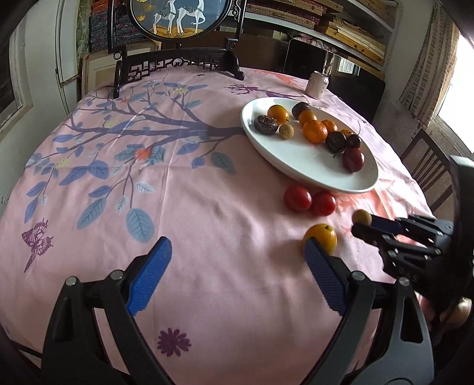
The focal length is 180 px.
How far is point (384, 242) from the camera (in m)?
0.120
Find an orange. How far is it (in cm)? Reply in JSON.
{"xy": [315, 131], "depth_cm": 27.6}
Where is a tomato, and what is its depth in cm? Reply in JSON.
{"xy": [298, 199], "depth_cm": 18.9}
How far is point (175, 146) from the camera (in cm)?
24.0
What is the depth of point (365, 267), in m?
0.162
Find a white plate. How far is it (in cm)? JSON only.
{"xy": [307, 162], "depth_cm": 25.6}
